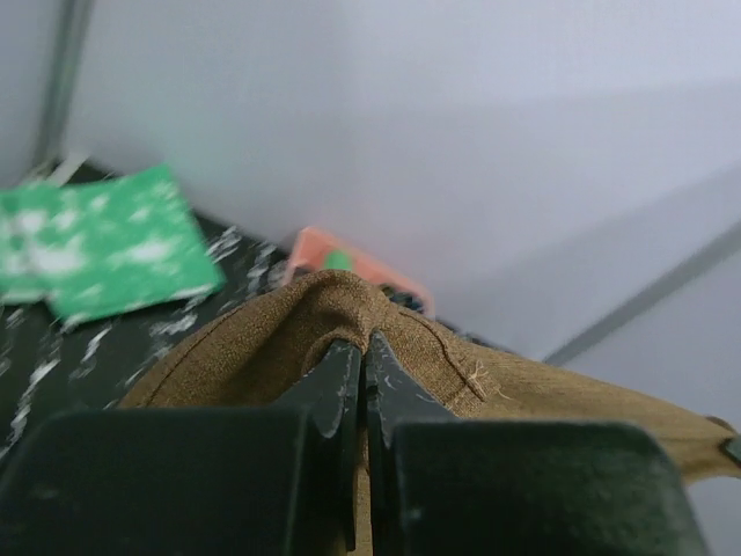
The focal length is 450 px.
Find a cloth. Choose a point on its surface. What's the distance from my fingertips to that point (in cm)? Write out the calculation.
Where the fingertips would meet: pixel (366, 340), depth ≈ 14.9 cm
Cloth: pixel (109, 248), depth ≈ 65.4 cm
Ahead = object depth − fingertip depth = 65.4 − 14.9 = 50.5 cm
Right of the fingertips ≈ -38.2 cm
Down from the fingertips ≈ -6.9 cm
Total distance = √(ahead² + right² + down²) = √(50.5² + (-38.2)² + (-6.9)²) = 63.7 cm
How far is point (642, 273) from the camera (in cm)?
100.1
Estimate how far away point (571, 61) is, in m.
0.677
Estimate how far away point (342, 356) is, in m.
0.114
